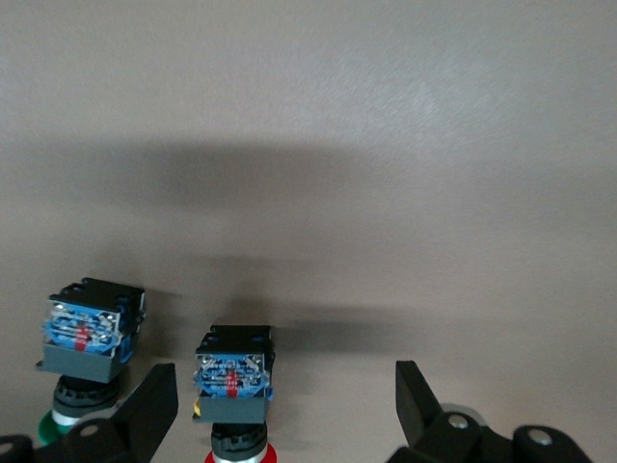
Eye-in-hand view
- After img = np.fliplr(img), which side of the red button located at [233, 374] is the green-capped switch located at [86, 339] on, left or right?
- Right
- In the image, which direction should the red button located at [233, 374] be nudged to increase its distance from the green-capped switch located at [86, 339], right or left?
- Right
